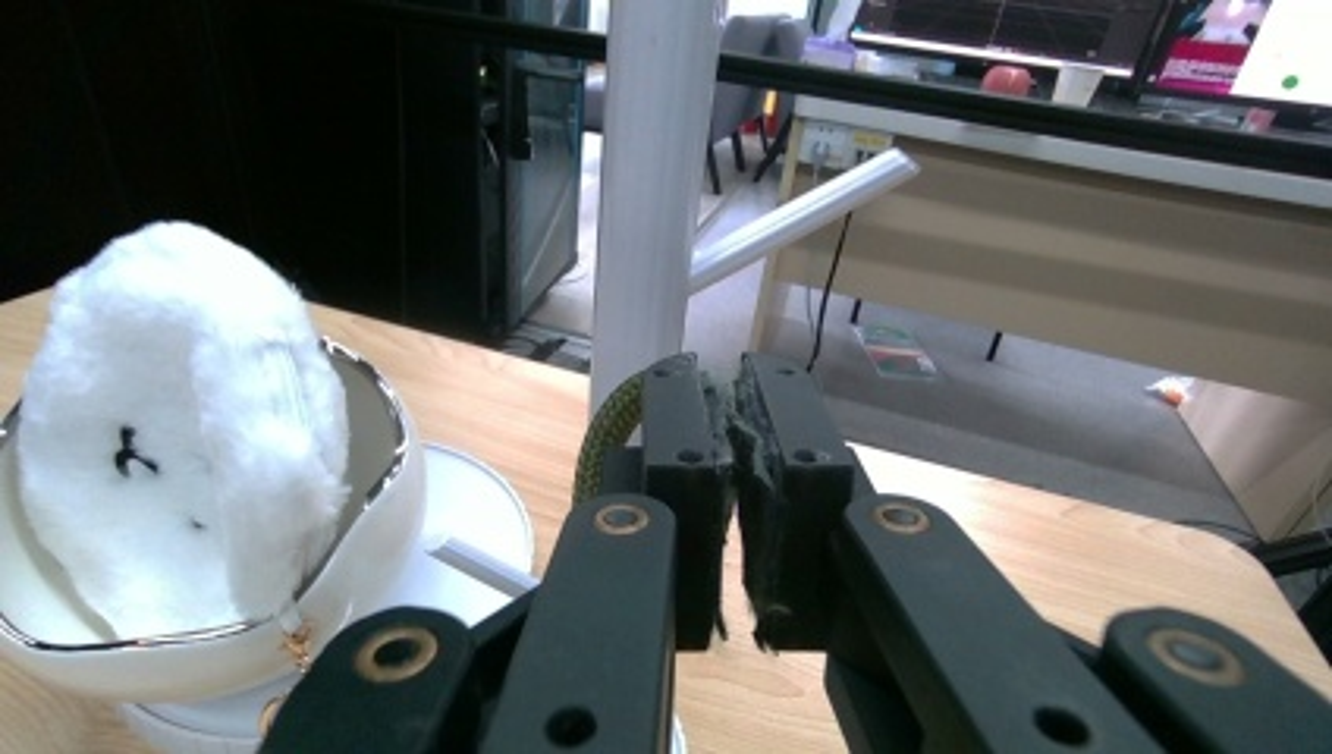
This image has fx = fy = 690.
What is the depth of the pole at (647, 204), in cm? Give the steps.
Real span ~ 1.8 cm
Endpoints: (601, 202), (695, 207)
Span in the image = sqrt((695 - 601)**2 + (207 - 202)**2) = 94 px
Depth = focal length * real span / span in the image = 690 * 1.8 / 94 = 13.2 cm
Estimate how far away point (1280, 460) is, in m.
1.471
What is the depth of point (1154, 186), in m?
1.219
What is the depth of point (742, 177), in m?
3.564
